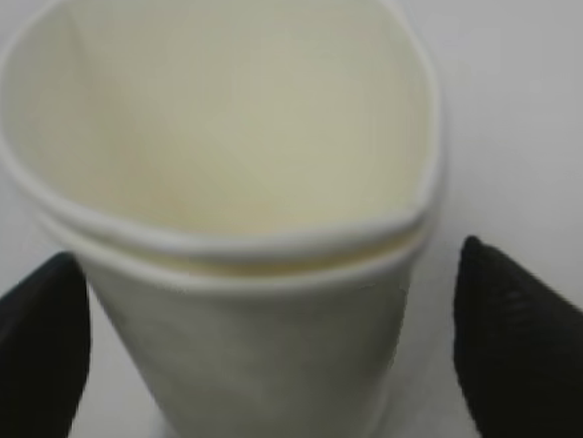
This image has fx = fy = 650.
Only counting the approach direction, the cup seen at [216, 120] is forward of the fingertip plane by 4 centimetres.
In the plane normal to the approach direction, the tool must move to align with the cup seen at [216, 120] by 1 centimetre to the left and 2 centimetres up.
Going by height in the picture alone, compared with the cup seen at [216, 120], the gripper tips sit lower.
